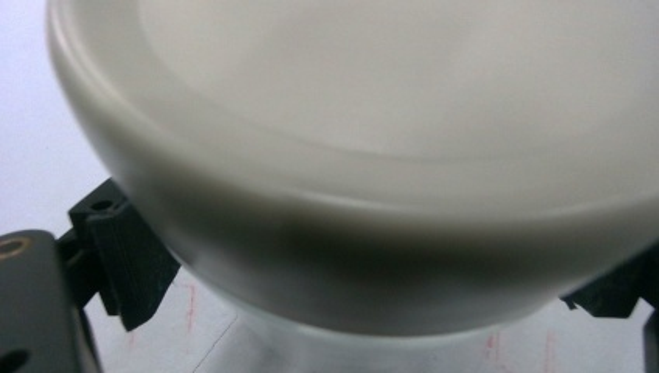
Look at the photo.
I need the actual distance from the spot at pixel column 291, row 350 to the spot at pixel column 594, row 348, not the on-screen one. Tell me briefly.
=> approx 12.7 centimeters
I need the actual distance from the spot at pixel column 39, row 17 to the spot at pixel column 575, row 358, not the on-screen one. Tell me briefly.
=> approx 37.7 centimeters
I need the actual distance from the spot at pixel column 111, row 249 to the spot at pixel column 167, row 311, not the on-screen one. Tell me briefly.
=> approx 8.8 centimeters
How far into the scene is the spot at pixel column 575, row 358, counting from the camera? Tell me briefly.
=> Somewhere near 13.8 centimeters.
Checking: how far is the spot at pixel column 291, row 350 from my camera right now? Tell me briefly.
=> It's roughly 12.0 centimeters from the lens.
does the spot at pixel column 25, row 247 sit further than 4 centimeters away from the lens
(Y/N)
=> Y
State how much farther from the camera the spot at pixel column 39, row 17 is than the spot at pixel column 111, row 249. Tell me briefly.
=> The spot at pixel column 39, row 17 sits 17.2 centimeters further back.
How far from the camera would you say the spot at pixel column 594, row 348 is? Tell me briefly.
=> It's about 14.0 centimeters away.
